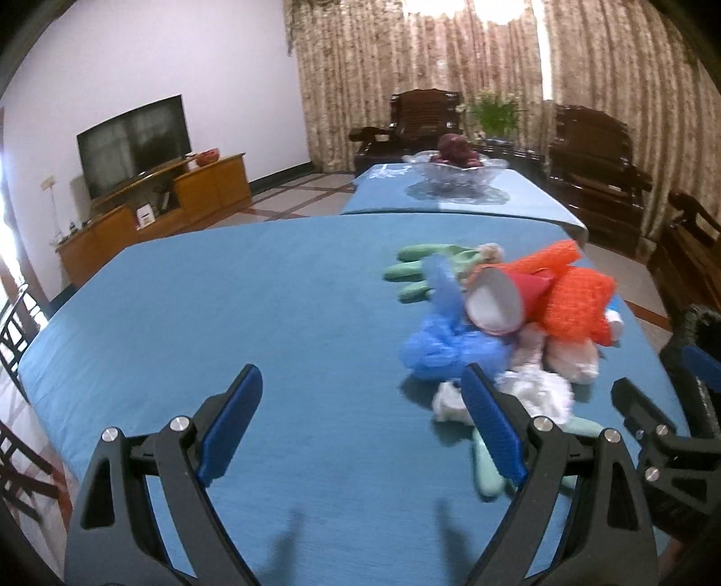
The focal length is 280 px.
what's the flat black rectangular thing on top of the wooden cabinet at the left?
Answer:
It's a television.
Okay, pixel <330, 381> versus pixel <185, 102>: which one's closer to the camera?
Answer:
pixel <330, 381>
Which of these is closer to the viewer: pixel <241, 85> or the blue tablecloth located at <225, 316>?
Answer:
blue tablecloth located at <225, 316>
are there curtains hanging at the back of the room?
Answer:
Yes, patterned curtains hang along the back.
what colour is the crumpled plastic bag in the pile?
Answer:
blue
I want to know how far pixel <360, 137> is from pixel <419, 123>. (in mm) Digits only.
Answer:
648
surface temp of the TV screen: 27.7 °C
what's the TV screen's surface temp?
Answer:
The TV screen's surface temp is 27.7 °C.
